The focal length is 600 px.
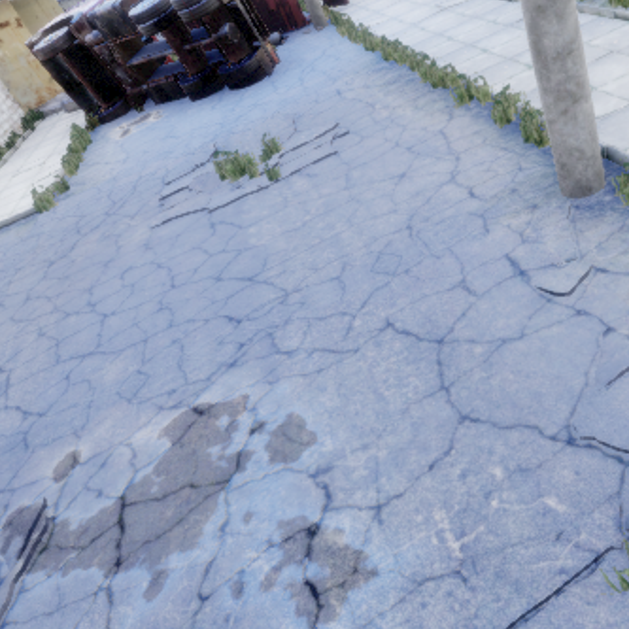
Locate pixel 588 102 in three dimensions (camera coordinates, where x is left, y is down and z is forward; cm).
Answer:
(-275, -213, 566)

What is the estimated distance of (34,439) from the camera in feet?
23.3

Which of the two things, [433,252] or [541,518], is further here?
[433,252]

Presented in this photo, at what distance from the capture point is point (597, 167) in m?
6.01

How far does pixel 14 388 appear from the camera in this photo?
8.29 m

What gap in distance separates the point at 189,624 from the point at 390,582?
4.68ft

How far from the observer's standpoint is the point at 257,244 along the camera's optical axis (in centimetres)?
872

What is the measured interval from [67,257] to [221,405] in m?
6.71

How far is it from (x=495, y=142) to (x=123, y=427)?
5890 mm

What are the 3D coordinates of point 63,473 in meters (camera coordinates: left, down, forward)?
(2.33, 1.52, 6.35)

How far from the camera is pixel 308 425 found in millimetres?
5290

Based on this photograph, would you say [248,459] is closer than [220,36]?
Yes

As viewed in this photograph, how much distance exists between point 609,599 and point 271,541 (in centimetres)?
238

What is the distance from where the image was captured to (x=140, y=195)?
1293 centimetres

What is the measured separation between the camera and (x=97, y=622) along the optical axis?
4.68 metres

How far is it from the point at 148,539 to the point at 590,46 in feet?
31.9

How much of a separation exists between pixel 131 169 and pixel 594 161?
38.0ft

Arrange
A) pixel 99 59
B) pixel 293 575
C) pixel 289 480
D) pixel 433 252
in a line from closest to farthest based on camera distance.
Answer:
pixel 293 575
pixel 289 480
pixel 433 252
pixel 99 59

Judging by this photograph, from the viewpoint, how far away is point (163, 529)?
5109 millimetres

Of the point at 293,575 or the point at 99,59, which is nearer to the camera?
the point at 293,575

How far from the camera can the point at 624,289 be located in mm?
4821

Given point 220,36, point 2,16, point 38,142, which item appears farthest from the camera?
point 2,16

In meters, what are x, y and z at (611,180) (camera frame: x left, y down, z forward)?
(-3.28, -1.49, 6.20)
